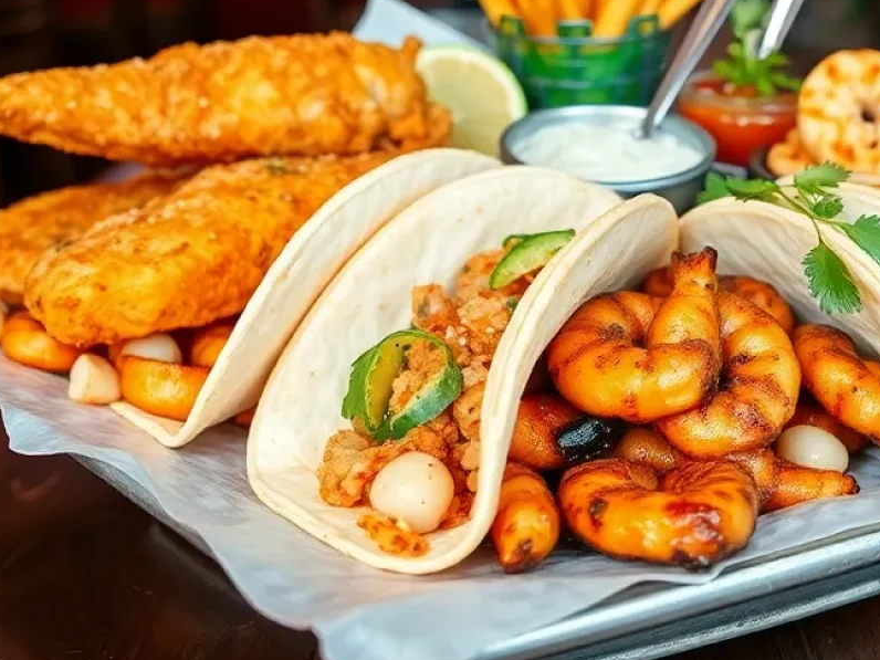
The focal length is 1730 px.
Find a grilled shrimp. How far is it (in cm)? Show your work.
Location: (661, 511)
Edges: (559, 504), (754, 517)
Span in pixels = sqrt((754 - 559)^2 + (517 - 504)^2) = 195 px
Real span: about 5.3 cm
Distance from the camera = focal length * real span / span in pixels = 1730 * 5.3 / 195 = 47.0 cm
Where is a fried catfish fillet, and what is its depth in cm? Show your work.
Location: (185, 250)
Edges: (39, 318), (388, 155)
Span in pixels = sqrt((388 - 39)^2 + (318 - 155)^2) = 385 px
Real span: about 13.4 cm
Distance from the camera = focal length * real span / span in pixels = 1730 * 13.4 / 385 = 60.2 cm
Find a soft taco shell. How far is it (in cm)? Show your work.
Location: (387, 311)
Edges: (265, 504), (605, 188)
Span in pixels = sqrt((605 - 265)^2 + (504 - 188)^2) = 464 px
Real span: about 14.8 cm
Distance from the camera = focal length * real span / span in pixels = 1730 * 14.8 / 464 = 55.2 cm
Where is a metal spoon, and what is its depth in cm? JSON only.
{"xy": [709, 19], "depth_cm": 72.4}
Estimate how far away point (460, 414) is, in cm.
52.9
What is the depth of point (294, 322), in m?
0.563
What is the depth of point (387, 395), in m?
0.540
